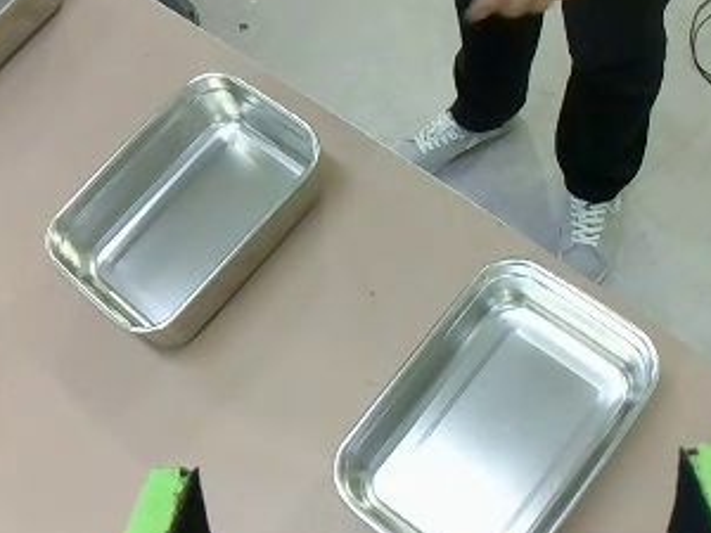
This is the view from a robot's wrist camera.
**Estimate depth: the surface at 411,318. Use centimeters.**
57.3

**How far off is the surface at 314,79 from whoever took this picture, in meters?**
1.802

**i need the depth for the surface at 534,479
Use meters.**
0.519

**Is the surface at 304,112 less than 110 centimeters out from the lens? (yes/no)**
Yes

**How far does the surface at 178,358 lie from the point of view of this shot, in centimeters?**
58.6

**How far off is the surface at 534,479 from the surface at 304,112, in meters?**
0.323

